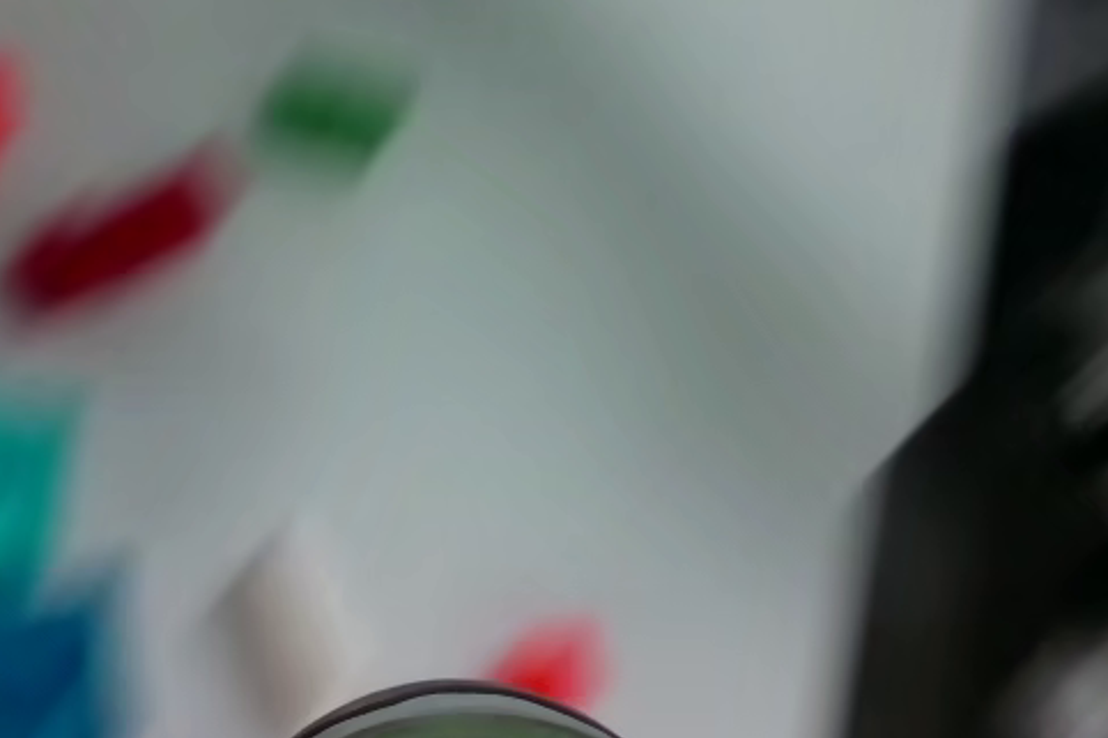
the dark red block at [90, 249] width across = 1.8cm.
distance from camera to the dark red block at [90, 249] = 29.6cm.
